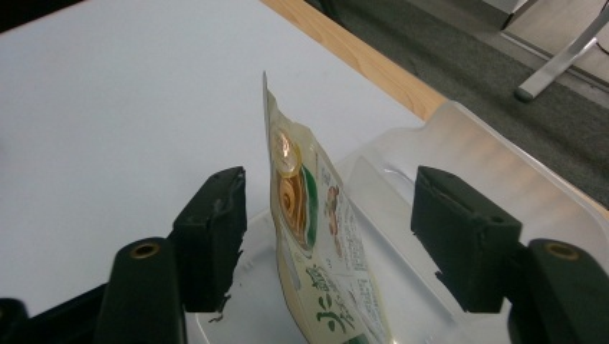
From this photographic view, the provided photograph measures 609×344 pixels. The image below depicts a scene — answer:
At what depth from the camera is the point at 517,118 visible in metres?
1.103

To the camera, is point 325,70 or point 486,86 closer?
point 325,70

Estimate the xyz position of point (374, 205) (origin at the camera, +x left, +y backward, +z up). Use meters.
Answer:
(-0.059, -0.260, -0.027)

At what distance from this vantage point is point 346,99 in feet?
1.065

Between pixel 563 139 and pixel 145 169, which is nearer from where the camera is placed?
pixel 145 169

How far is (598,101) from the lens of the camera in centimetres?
114.1

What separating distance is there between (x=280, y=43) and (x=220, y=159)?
0.167m

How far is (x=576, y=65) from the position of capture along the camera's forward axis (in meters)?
1.228

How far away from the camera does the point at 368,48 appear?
1.287 ft

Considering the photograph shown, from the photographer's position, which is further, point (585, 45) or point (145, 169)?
point (585, 45)

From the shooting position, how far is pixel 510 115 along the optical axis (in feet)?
3.636

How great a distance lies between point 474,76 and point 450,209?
1.339 m

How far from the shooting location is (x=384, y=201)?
0.853 ft

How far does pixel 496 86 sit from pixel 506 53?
203 millimetres

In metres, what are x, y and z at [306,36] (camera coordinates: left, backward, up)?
(-0.004, -0.371, 0.163)

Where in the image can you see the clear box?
(496,178)

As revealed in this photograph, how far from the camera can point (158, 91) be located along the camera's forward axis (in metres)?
0.332

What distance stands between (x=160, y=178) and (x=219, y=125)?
0.075 meters
